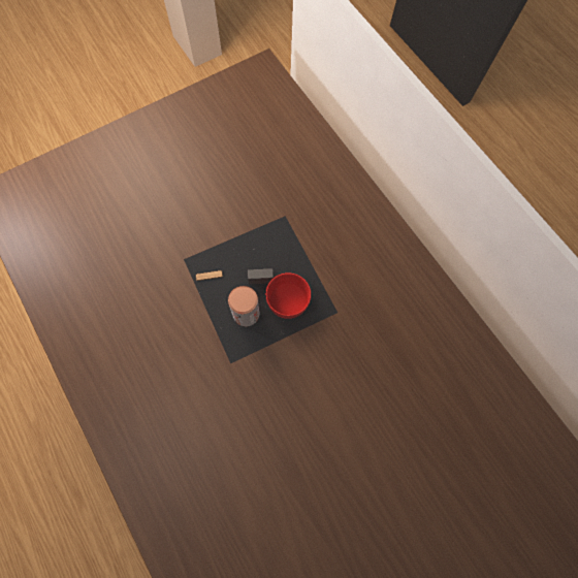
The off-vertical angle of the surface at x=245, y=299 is 90 degrees.
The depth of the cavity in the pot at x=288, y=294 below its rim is 0.052 m.
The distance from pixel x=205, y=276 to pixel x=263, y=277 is 0.154 m.
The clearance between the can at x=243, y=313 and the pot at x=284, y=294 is 0.023 m.
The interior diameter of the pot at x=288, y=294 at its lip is 0.104 m.
